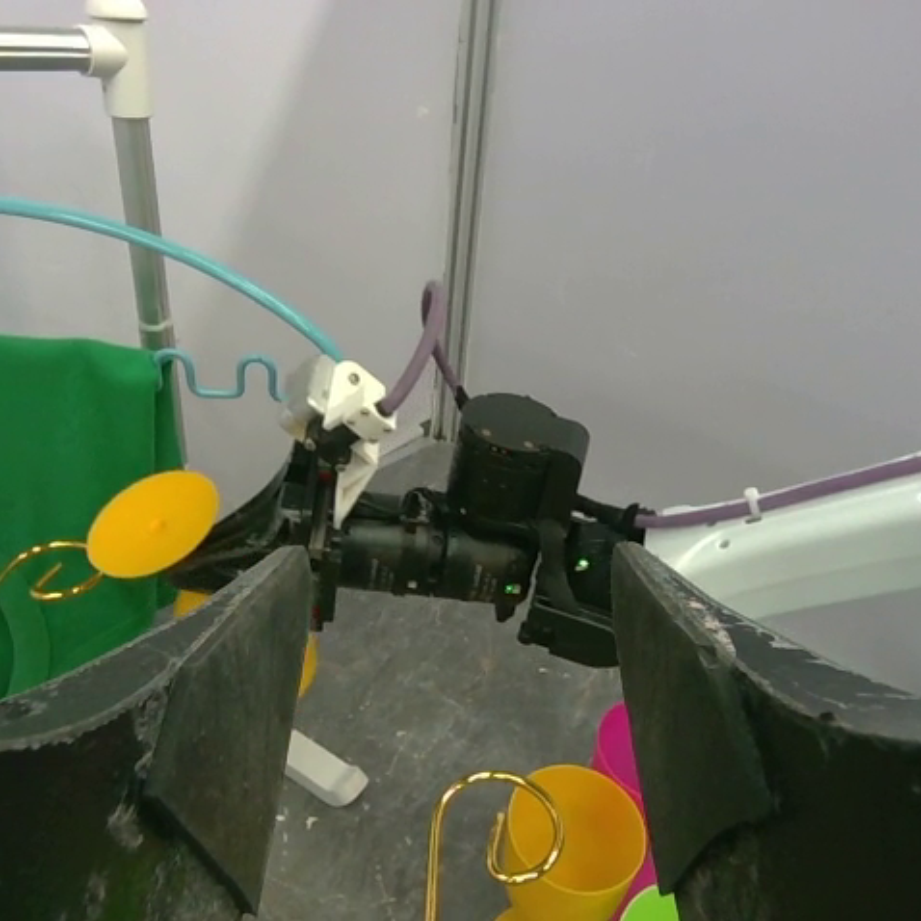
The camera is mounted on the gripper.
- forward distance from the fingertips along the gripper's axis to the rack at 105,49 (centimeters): 34.0
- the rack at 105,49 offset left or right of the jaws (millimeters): 188 left
